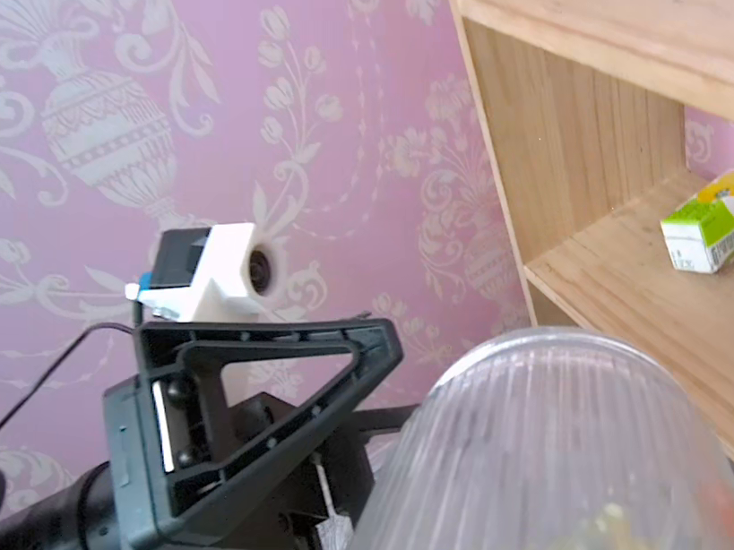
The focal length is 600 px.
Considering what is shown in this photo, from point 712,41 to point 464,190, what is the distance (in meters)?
0.442

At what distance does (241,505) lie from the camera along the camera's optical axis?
194 mm

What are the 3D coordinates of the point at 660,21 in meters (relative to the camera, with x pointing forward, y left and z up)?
(0.288, -0.146, 0.120)

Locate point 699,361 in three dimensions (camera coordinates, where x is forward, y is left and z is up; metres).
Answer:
(0.382, -0.234, -0.055)

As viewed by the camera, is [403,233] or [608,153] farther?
[403,233]

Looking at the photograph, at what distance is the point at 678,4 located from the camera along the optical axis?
11.70 inches

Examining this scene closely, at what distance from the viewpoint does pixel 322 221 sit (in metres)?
0.653

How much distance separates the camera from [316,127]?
61.6cm

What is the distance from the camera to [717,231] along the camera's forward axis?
41.5cm

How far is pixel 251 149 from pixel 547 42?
32.7 cm

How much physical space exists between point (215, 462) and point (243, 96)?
43.4cm

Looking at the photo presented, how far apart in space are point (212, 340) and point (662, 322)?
341 millimetres

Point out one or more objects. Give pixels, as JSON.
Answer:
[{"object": "wide ribbed clear jar", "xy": [550, 528]}]

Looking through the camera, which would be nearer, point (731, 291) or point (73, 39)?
point (731, 291)

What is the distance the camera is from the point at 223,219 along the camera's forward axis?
620mm

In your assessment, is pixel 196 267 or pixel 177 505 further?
pixel 196 267

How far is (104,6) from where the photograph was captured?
533 millimetres

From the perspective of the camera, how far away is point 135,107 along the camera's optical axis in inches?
22.20
